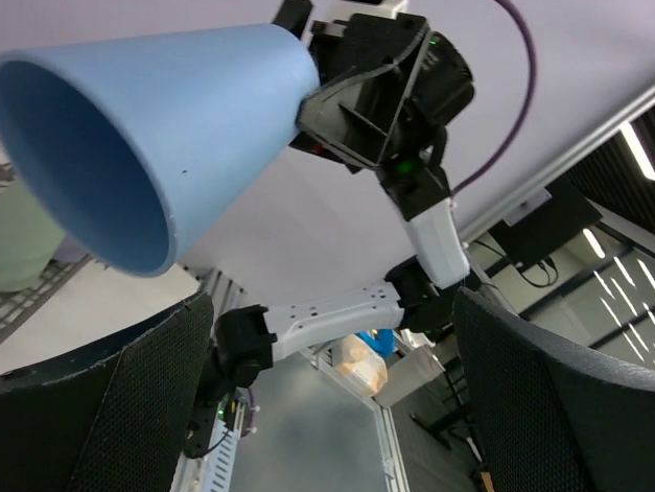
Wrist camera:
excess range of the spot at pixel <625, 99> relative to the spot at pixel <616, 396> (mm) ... 699
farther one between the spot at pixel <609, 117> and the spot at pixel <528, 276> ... spot at pixel <528, 276>
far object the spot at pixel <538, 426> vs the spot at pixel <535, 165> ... spot at pixel <535, 165>
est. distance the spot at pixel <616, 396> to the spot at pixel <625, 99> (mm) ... 921
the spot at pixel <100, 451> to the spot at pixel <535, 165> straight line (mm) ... 882
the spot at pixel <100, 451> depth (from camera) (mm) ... 79
